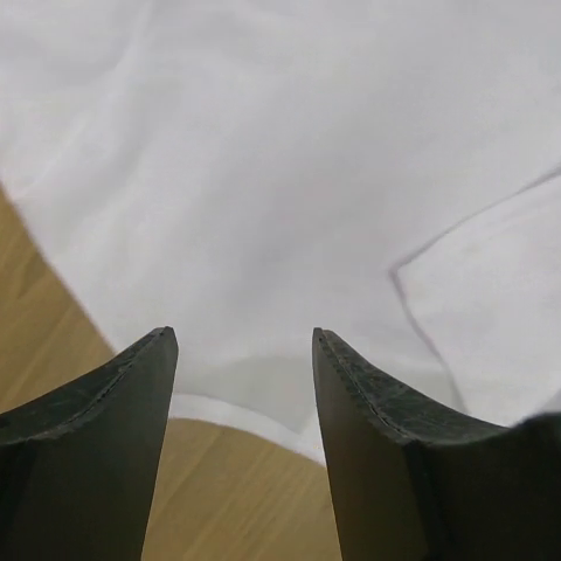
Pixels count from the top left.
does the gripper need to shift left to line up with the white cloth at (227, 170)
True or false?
True.
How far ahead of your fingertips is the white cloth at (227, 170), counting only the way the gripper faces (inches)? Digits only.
5.0
